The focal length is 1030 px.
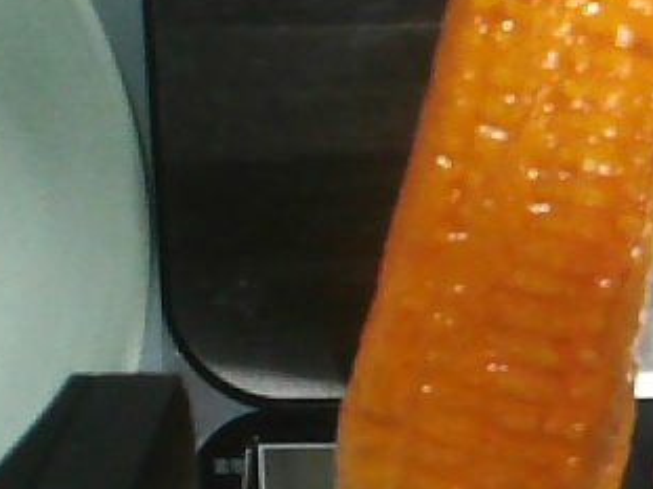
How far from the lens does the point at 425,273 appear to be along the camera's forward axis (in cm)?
13.4

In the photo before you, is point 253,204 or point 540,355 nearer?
point 540,355

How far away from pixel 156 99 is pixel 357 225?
0.040m

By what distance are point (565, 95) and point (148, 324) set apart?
99 mm

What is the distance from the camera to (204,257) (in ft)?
0.590

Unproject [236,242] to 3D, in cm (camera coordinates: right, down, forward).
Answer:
(-1.5, 0.0, 17.8)

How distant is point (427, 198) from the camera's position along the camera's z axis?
13.5 centimetres

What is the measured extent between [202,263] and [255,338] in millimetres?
16

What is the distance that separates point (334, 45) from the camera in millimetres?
169

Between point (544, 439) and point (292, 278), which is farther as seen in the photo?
point (292, 278)

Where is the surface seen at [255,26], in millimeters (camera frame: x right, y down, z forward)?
(-12, -36, 171)

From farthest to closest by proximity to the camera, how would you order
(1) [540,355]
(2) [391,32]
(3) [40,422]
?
(2) [391,32]
(1) [540,355]
(3) [40,422]

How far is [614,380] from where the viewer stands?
0.434ft

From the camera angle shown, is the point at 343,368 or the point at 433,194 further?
the point at 343,368

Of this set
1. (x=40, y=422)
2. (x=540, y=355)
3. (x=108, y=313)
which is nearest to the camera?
(x=40, y=422)

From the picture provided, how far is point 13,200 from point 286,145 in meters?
0.072

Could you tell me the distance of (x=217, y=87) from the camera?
0.174 meters

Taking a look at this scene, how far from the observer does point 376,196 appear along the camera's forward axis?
172 millimetres

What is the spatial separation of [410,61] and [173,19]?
40mm

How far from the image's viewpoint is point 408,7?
166 mm

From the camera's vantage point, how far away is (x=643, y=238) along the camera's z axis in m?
0.130

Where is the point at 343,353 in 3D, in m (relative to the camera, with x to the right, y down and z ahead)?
(0.003, 0.018, 0.178)

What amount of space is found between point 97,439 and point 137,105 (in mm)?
103
